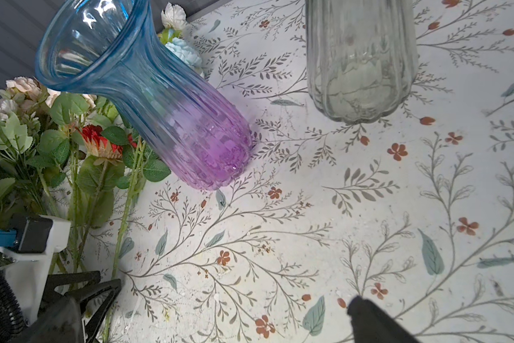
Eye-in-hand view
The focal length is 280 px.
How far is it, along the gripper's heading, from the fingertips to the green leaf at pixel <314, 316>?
about 105 millimetres

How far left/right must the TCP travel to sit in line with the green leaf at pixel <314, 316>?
right by 94 millimetres

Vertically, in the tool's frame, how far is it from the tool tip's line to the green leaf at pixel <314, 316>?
down by 153 millimetres

